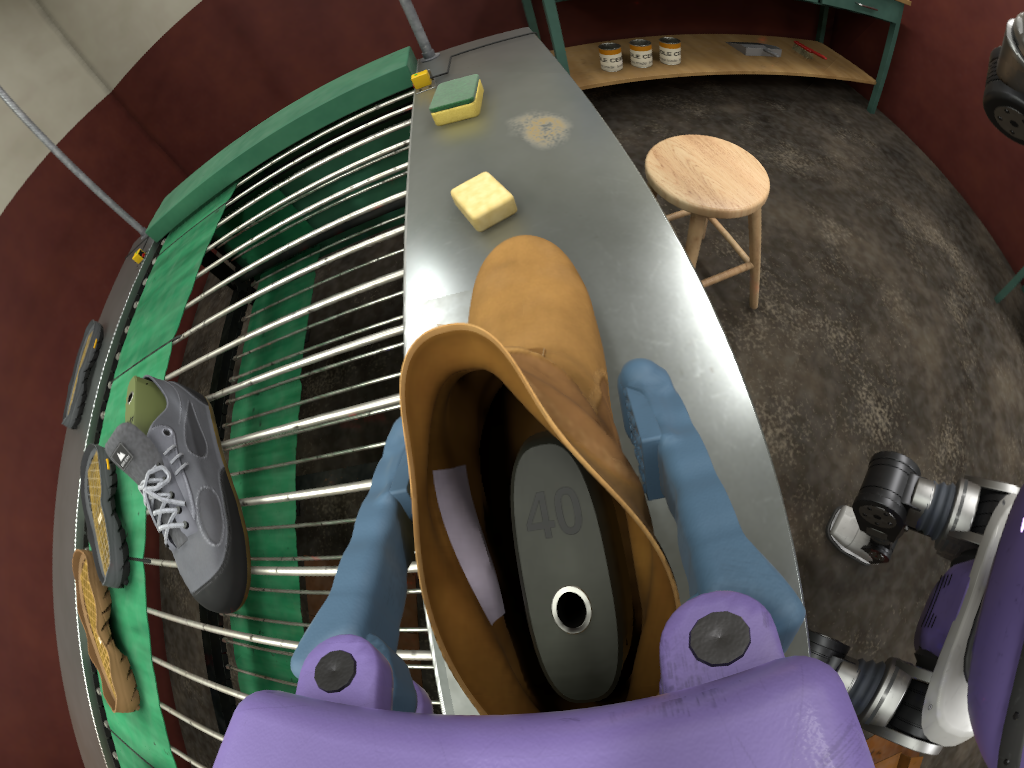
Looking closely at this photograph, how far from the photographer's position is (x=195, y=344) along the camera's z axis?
1679 millimetres

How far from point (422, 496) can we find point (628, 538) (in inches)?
3.37

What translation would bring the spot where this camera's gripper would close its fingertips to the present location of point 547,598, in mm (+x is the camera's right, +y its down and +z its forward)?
(5, 49, -30)

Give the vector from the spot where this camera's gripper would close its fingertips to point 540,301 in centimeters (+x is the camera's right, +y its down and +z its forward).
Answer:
(0.9, -5.7, 6.6)

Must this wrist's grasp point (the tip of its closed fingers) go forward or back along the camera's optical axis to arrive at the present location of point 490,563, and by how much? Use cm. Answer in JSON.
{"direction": "back", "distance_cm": 2.1}

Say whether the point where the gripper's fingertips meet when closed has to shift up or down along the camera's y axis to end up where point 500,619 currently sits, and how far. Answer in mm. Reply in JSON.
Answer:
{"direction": "down", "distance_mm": 59}

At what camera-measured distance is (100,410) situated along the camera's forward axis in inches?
20.21

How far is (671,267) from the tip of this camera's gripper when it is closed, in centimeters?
22.7

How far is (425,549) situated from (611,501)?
0.078 meters

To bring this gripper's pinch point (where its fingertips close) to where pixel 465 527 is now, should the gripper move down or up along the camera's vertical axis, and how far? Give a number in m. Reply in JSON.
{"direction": "down", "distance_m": 0.028}

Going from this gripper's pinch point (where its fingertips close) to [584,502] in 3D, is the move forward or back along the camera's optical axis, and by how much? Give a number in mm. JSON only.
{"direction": "back", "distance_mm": 21}

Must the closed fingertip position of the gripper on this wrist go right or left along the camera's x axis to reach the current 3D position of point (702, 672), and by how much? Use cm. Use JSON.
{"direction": "right", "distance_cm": 2.0}

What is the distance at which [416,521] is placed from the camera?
8.9cm

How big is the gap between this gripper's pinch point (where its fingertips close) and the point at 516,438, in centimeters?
3.2

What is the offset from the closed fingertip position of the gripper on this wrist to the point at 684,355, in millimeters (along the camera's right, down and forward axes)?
(116, -35, 128)

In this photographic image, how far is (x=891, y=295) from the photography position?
0.908 m

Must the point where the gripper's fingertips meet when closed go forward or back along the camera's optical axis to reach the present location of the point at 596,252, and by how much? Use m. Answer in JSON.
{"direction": "forward", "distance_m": 0.180}

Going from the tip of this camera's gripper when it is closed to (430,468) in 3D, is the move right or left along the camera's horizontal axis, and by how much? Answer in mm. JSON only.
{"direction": "left", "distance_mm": 30}

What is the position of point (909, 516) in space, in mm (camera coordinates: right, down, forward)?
(719, 240, 430)

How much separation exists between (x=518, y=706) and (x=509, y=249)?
0.234 meters
